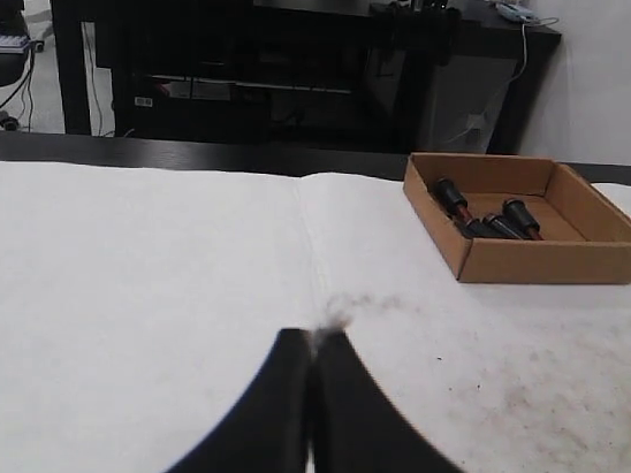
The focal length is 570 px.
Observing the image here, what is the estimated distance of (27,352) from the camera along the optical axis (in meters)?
0.325

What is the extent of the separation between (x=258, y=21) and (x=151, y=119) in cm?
59.2

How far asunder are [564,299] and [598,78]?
97.9 centimetres

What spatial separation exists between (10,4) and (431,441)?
1800mm

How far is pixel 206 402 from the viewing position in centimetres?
31.5

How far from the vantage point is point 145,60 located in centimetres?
183.1

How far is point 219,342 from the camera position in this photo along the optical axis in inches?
13.93

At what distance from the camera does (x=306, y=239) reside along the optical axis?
18.26 inches

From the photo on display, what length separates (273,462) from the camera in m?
0.072

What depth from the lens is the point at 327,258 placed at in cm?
44.6

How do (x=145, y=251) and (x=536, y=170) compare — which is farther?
(x=536, y=170)

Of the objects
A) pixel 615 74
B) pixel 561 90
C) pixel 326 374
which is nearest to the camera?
pixel 326 374

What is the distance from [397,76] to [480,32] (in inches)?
42.64

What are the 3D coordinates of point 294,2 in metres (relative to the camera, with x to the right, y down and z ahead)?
(-0.050, -0.546, 1.310)

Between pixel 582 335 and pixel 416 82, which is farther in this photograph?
pixel 416 82

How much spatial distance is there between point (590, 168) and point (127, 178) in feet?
1.715

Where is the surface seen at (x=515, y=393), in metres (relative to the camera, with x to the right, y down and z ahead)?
(0.121, 0.095, 0.355)

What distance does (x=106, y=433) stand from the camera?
0.290 metres

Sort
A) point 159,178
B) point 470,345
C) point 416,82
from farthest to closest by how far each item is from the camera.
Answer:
point 416,82 > point 159,178 > point 470,345

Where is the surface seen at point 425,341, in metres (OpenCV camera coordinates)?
(0.073, 0.069, 0.382)

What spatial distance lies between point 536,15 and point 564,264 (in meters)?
1.199

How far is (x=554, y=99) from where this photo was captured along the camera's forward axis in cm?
138.7

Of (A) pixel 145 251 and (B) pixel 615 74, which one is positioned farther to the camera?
(B) pixel 615 74
